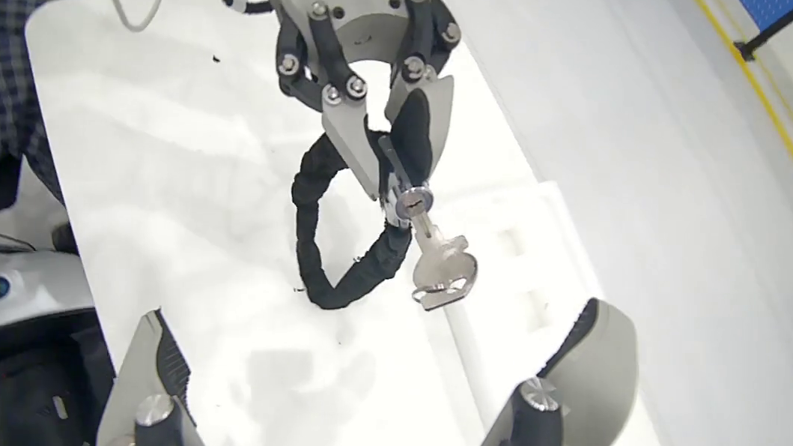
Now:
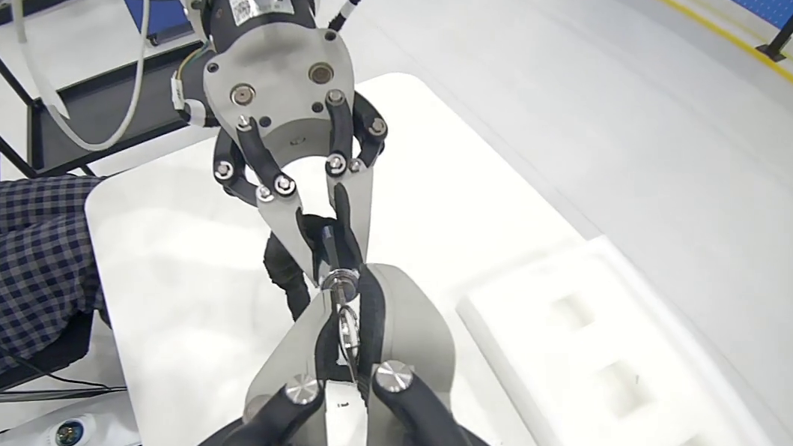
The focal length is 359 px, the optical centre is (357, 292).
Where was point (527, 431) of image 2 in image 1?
[453, 333]
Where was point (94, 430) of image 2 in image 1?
[22, 288]
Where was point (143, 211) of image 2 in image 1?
[95, 49]
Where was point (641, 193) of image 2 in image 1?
[590, 154]
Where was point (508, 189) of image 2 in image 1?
[483, 117]
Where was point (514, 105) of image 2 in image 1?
[501, 30]
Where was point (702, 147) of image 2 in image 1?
[655, 124]
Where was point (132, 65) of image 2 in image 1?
out of view
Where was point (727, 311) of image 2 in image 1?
[626, 275]
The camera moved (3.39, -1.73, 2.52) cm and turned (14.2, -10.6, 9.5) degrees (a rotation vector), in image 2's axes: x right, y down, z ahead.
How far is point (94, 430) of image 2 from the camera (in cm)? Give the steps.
Match in image 1: (22, 288)
Lens distortion: too large to triangulate
Depth by eye ~ 61.6 cm
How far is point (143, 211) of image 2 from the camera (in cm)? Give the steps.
Match in image 1: (95, 49)
Lens distortion: too large to triangulate
Depth by eye ~ 52.0 cm
